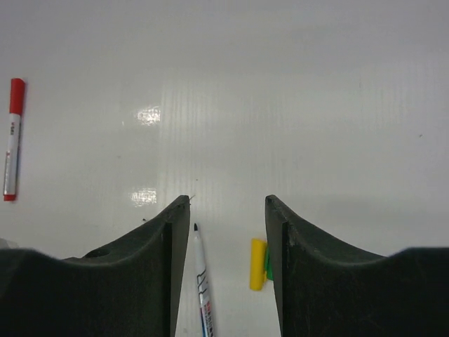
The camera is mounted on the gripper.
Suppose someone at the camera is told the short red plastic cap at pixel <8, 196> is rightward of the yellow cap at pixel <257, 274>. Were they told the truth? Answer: no
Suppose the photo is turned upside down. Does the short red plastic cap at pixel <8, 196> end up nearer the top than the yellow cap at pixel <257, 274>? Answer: no
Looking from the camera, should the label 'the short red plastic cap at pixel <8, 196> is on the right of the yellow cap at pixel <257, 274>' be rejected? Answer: yes
